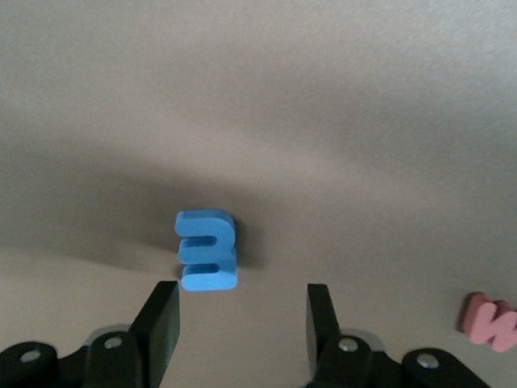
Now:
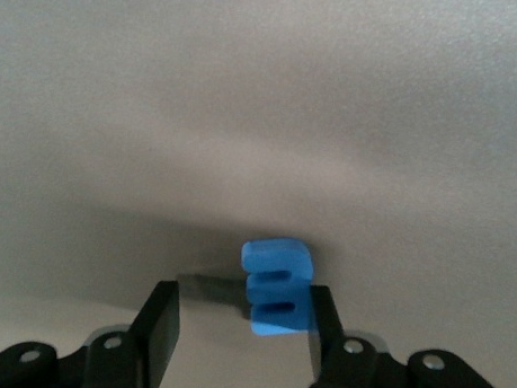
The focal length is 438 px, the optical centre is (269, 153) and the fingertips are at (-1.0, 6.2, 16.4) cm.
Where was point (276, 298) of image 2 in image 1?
[203, 260]
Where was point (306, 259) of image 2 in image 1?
[230, 228]
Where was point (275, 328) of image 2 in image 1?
[201, 286]
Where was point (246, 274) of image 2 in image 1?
[178, 238]
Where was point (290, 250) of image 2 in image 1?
[216, 219]
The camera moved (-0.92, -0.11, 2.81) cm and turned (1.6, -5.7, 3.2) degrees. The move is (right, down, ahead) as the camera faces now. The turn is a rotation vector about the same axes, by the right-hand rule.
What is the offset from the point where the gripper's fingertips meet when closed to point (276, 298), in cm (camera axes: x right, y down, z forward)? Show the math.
In image 1: (203, 260)
Lens distortion: small
Corrected for the turn = (203, 260) rotated by (-1.6, 5.7, -3.2) degrees = (253, 274)
Shift in y = 274 − 298 = -24 px
Pixels from centre = 274 − 153 = 121 px
Depth = (focal length × move down − pixels from centre × move ahead) / shift = (438 × (-0.11) − 121 × 2.81) / (-24) = (-48.18 − 340.01) / (-24) = -388.19 / (-24) = 16.2 cm
Right of the camera = (x − centre x) × depth / focal length = (276 − 269) × 16.2 / 438 = 0.3 cm
Down from the camera = (y − centre y) × depth / focal length = (298 − 153) × 16.2 / 438 = 5.4 cm
From the fingertips = (right, down, depth) − fingertips = (0.3, 5.4, 16.2) − (-1.0, 6.2, 16.4) = (1.3, -0.8, -0.2) cm
Would the fingertips close on that exact spot? yes
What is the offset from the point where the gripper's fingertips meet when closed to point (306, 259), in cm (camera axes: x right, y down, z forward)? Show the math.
In image 1: (230, 228)
Lens distortion: small
Corrected for the turn = (230, 228) rotated by (-1.6, 5.7, -3.2) degrees = (278, 241)
Shift in x = 278 − 306 = -28 px
Pixels from centre = 278 − 269 = 9 px
Depth = (focal length × move right − pixels from centre × move ahead) / shift = (438 × (-0.92) − 9 × 2.81) / (-28) = (-402.96 − 25.29) / (-28) = -428.25 / (-28) = 15.3 cm
Right of the camera = (x − centre x) × depth / focal length = (306 − 269) × 15.3 / 438 = 1.3 cm
Down from the camera = (y − centre y) × depth / focal length = (259 − 153) × 15.3 / 438 = 3.7 cm
From the fingertips = (right, down, depth) − fingertips = (1.3, 3.7, 15.3) − (-1.0, 6.2, 16.4) = (2.3, -2.5, -1.1) cm
Would the fingertips close on that exact spot? no
